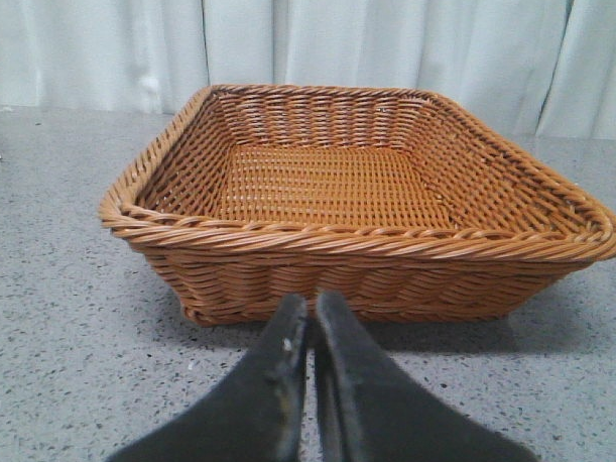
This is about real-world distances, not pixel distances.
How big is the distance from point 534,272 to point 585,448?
71mm

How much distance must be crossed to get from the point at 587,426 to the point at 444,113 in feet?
1.01

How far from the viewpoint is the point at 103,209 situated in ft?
0.70

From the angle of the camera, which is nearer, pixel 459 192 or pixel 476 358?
pixel 476 358

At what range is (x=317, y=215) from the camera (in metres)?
0.36

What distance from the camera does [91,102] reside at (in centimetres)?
64.1

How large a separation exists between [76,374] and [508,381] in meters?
0.19

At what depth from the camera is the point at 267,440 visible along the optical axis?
5.5 cm

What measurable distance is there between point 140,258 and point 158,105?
385 mm

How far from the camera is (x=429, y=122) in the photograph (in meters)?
0.47

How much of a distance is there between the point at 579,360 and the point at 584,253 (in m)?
0.07

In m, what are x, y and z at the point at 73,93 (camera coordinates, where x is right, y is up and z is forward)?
(-0.300, 0.176, 0.635)

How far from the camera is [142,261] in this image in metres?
0.31

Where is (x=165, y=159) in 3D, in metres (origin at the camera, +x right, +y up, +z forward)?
(-0.085, 0.043, 0.298)

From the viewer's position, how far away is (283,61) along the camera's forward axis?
62.1cm

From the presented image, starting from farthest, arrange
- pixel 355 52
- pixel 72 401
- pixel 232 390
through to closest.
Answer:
pixel 355 52 > pixel 72 401 > pixel 232 390

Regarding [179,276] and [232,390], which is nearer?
[232,390]

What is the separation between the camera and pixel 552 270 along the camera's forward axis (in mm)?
221

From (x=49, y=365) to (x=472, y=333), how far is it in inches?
8.01

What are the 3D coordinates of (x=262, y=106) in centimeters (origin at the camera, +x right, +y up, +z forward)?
(-4.6, 12.6, 49.7)

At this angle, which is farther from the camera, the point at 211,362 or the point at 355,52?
the point at 355,52

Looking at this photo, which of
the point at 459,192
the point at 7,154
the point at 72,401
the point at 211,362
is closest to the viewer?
the point at 72,401

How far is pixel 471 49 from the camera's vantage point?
60.0 cm
